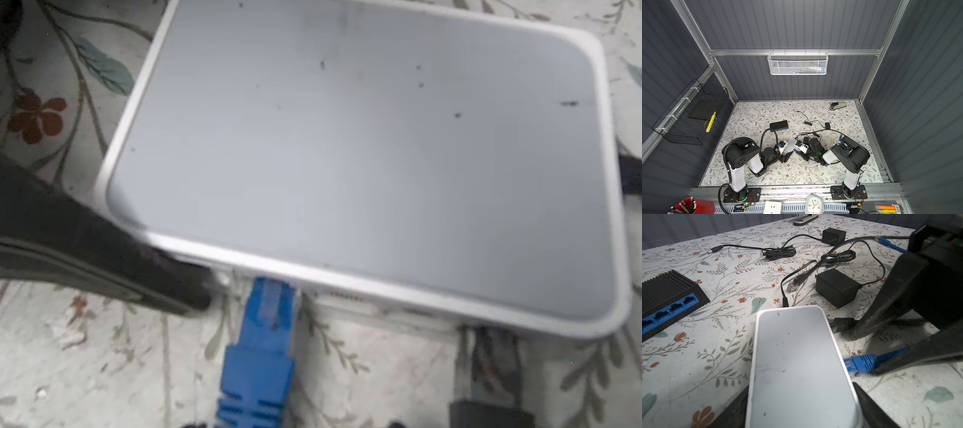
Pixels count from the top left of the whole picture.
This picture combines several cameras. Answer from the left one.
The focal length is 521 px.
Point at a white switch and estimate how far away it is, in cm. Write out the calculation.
Pixel: (366, 136)
Endpoints: (125, 108), (623, 192)
Size in the image = √((623 - 125)² + (192 - 108)²) = 505 px
True size ≈ 10.4 cm
Distance from the camera = focal length × true size / size in the image = 521 × 10.4 / 505 = 10.7 cm
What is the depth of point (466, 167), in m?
0.105
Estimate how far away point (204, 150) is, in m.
0.108
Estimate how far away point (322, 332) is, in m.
0.113
